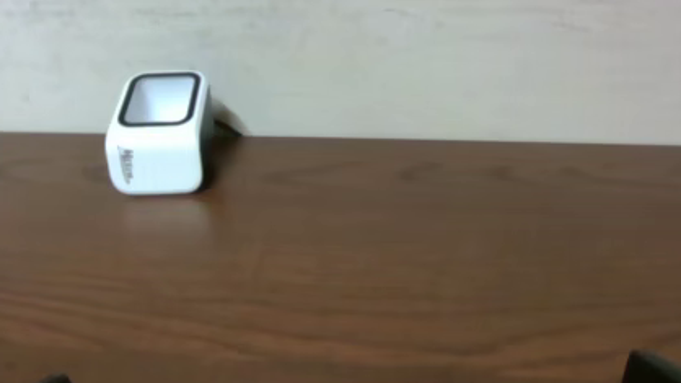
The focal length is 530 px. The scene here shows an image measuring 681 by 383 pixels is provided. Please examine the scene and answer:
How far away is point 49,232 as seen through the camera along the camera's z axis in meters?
0.449

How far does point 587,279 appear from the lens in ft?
1.239

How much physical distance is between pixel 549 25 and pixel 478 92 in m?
0.092

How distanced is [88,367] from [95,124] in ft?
1.284

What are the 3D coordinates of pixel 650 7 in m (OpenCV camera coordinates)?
(0.296, -0.175, 0.512)

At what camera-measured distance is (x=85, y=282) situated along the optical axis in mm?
387

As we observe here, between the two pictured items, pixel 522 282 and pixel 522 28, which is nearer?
pixel 522 282

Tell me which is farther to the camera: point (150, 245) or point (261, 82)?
point (261, 82)

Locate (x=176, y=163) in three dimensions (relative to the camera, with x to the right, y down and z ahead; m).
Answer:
(-0.149, -0.025, 0.482)

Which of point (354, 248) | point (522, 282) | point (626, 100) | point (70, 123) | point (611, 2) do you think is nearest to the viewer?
point (522, 282)

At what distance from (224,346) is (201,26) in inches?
14.30

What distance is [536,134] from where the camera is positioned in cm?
58.5

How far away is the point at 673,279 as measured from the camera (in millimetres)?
376

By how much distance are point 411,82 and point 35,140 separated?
440mm

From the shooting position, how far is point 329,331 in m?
0.336

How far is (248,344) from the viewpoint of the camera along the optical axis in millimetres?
328

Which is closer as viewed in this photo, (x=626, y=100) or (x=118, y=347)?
(x=118, y=347)

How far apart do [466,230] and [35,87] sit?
0.514 meters

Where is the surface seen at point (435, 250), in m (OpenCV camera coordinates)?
(0.074, 0.046, 0.412)

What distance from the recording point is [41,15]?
571mm

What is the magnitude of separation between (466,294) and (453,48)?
0.934ft

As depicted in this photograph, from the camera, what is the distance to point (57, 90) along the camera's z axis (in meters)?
0.612

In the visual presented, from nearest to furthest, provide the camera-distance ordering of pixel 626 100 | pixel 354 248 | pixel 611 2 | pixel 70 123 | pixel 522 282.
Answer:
1. pixel 522 282
2. pixel 354 248
3. pixel 611 2
4. pixel 626 100
5. pixel 70 123
